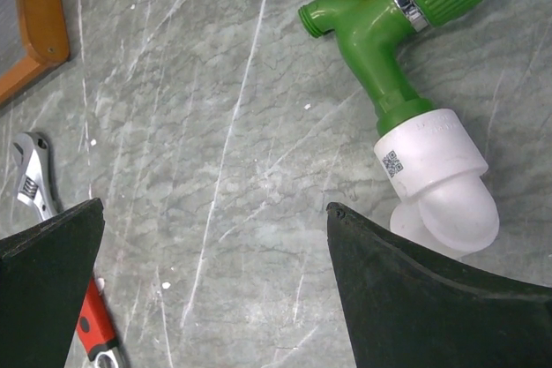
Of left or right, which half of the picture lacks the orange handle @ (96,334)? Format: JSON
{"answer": "right"}
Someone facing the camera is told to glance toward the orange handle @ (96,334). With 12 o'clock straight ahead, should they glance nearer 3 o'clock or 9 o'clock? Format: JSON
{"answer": "3 o'clock"}
